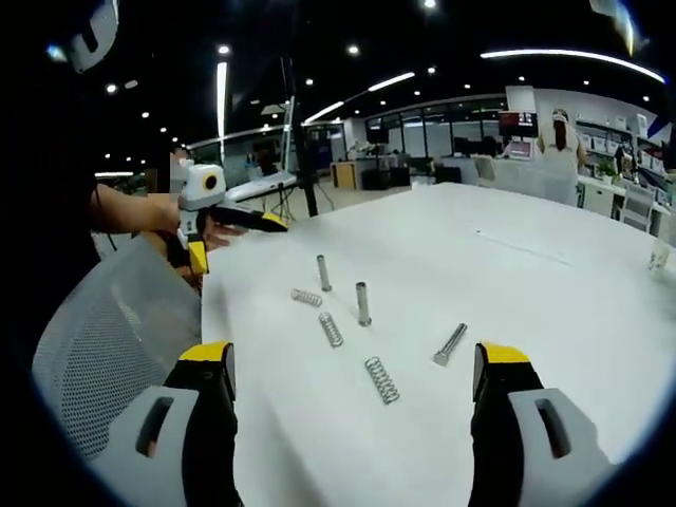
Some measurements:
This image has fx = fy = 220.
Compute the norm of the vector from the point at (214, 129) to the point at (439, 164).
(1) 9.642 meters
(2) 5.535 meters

2

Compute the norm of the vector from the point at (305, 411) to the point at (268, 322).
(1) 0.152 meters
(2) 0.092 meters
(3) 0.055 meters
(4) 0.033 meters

1

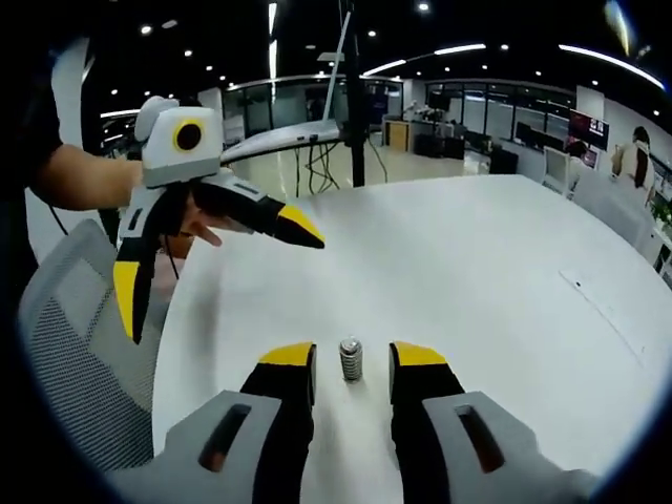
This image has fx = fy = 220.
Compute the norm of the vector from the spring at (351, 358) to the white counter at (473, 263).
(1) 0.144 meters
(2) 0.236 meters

2

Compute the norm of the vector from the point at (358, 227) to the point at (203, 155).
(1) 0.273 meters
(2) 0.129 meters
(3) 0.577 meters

1

